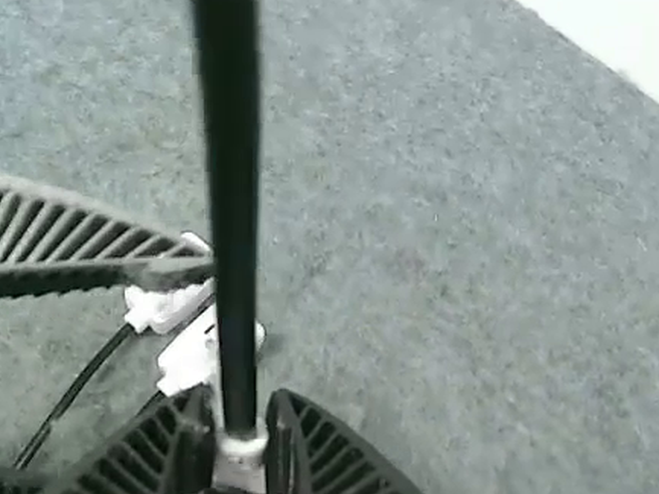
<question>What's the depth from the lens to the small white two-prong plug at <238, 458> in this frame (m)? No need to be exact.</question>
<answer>0.12 meters</answer>
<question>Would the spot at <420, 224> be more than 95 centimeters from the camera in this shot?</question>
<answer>no</answer>
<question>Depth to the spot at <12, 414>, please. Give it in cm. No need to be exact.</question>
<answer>32 centimeters</answer>
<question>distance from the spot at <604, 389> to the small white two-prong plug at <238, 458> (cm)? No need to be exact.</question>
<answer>29 centimeters</answer>
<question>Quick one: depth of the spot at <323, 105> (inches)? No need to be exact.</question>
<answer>16 inches</answer>
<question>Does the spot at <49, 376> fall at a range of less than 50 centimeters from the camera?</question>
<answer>yes</answer>
